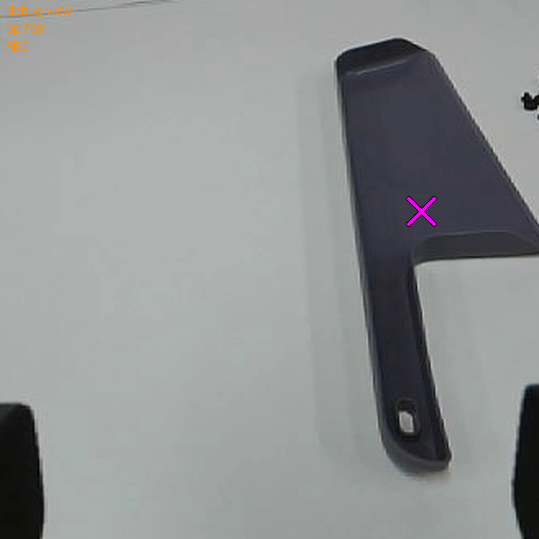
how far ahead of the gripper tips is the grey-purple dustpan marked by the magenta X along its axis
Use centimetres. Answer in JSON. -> {"result_cm": 34.6}
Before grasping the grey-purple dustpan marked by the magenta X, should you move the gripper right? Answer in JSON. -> {"result": true}
